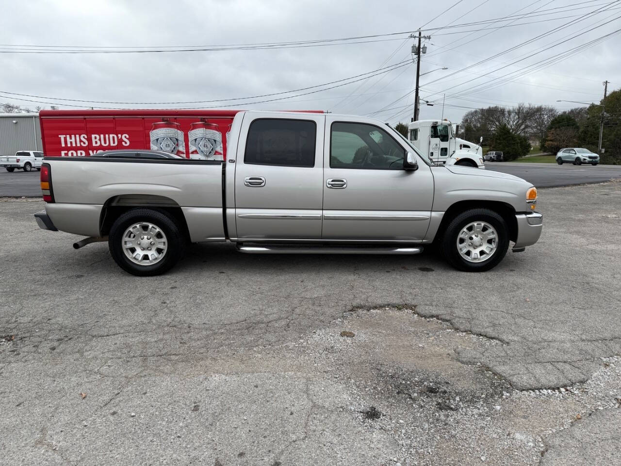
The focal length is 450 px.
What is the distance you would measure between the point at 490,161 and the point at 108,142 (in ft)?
187

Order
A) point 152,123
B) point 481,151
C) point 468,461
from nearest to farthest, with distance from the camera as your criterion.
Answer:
point 468,461, point 152,123, point 481,151

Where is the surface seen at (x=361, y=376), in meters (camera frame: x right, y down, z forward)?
(0.36, 1.00, 3.10)

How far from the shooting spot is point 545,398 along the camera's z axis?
9.43ft

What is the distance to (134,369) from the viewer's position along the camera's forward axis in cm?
317

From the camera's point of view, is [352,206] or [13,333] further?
[352,206]

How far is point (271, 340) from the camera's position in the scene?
12.0 feet

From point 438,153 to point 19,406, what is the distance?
62.5 feet

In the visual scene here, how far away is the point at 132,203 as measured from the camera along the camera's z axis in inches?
204

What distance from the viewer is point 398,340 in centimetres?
367

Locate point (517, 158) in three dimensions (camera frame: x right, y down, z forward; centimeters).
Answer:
(3124, -1117, 6725)

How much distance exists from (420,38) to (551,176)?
852 inches

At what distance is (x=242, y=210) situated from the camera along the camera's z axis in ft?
16.9

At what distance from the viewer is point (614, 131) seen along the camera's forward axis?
196 ft

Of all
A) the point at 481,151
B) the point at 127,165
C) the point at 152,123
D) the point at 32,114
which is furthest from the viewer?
the point at 32,114

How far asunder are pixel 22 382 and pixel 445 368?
293 centimetres

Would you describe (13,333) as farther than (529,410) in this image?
Yes

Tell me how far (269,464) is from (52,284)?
392 cm

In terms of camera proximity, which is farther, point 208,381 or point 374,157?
point 374,157

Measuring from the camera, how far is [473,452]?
237 cm

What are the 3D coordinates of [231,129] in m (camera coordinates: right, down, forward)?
(-0.95, -1.25, 5.36)

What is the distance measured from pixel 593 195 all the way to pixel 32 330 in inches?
617

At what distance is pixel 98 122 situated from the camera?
16.2 metres
